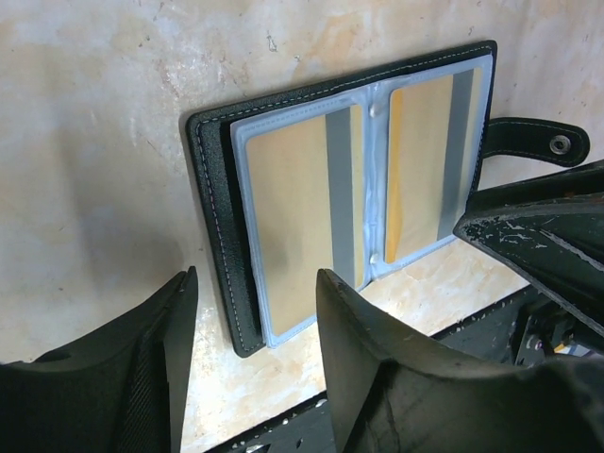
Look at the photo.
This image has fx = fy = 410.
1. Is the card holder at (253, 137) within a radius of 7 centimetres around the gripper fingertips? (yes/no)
Yes
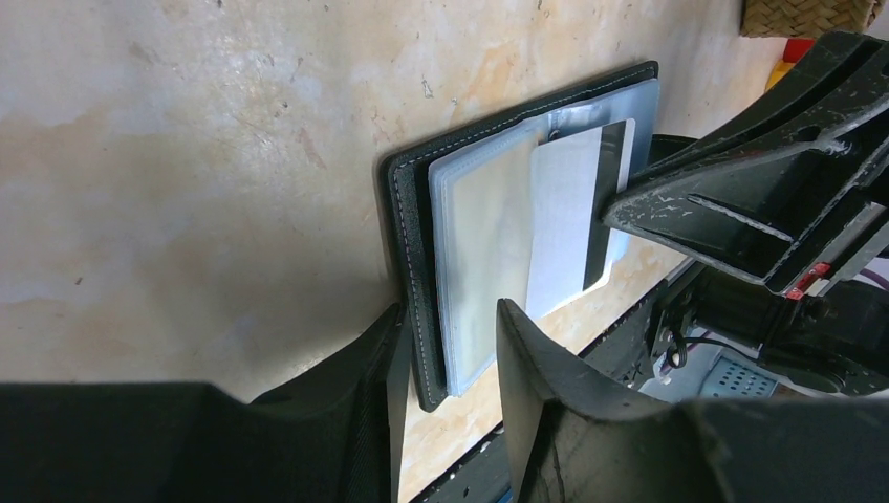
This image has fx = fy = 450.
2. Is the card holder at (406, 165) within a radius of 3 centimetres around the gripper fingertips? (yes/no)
No
